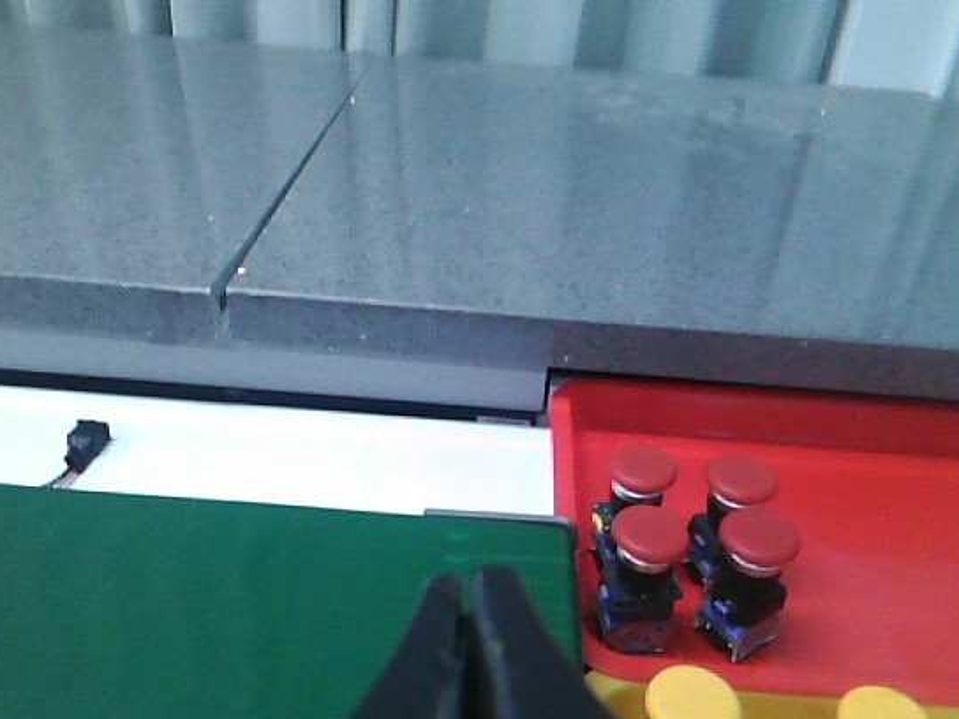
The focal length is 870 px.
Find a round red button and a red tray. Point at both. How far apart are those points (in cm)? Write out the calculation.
Round red button: pixel (744, 480), depth ≈ 46.3 cm
Red tray: pixel (905, 497), depth ≈ 57.1 cm
Offset in the image plane ≈ 14.0 cm
Depth offset = 57.1 − 46.3 = 10.8 cm
Straight-line distance = √(offset in the image plane² + depth offset²) = √(14.0² + 10.8²) = 17.7 cm
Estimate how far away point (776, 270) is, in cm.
63.1
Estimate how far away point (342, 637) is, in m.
0.38
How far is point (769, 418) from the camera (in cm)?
60.1
